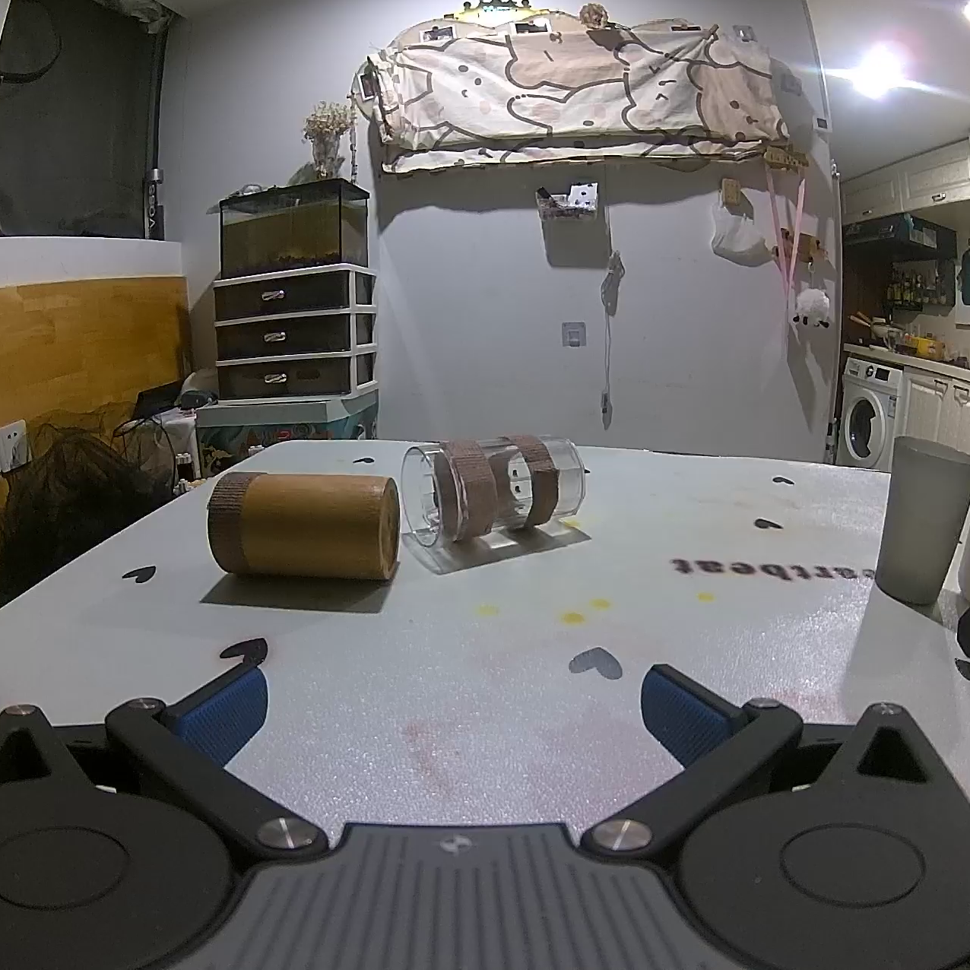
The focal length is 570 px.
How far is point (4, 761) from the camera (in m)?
0.066
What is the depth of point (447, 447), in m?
0.419
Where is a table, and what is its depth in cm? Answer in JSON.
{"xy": [531, 666], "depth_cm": 29.1}
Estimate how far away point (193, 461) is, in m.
1.125
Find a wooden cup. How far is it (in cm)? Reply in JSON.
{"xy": [305, 526], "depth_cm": 35.1}
